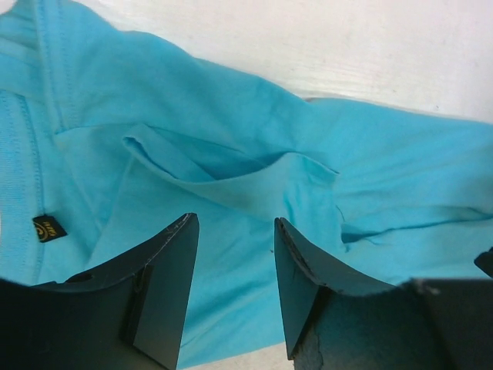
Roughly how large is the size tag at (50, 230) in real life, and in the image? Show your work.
True size ≈ 1.5 cm
Edges: (46, 215), (53, 239)
Size in the image = sqrt((53 - 46)^2 + (239 - 215)^2) = 25 px
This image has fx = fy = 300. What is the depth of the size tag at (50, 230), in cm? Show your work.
Depth = focal length * true size / size in the image = 300 * 1.5 / 25 = 18.0 cm
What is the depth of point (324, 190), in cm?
24.0
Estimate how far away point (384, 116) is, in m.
0.245
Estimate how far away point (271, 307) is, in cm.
24.7
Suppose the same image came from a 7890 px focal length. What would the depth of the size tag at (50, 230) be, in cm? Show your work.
Depth = focal length * true size / size in the image = 7890 * 1.5 / 25 = 473.4 cm
